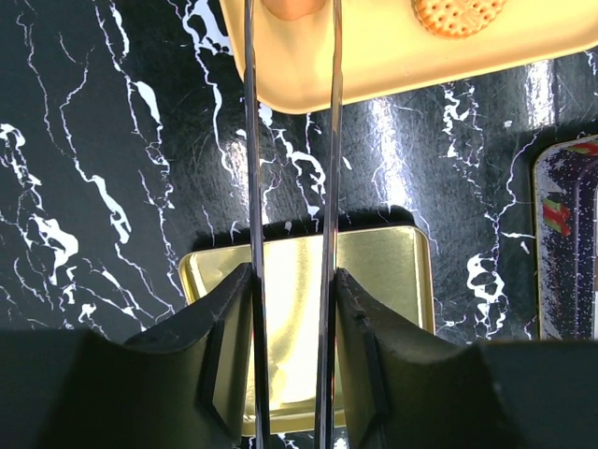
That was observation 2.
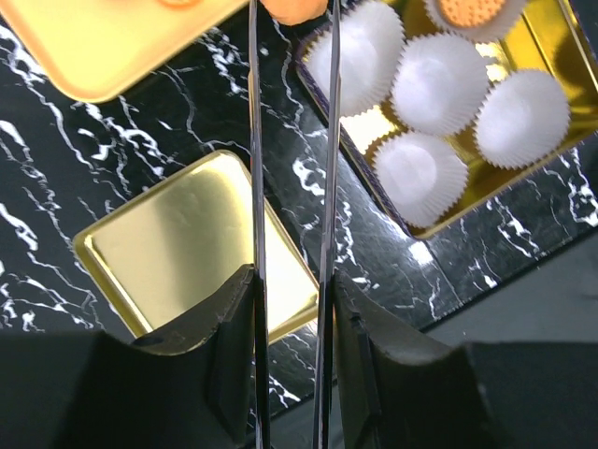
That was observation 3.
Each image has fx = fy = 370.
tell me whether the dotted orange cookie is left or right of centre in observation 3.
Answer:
Right.
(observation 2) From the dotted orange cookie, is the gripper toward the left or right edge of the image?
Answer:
Left.
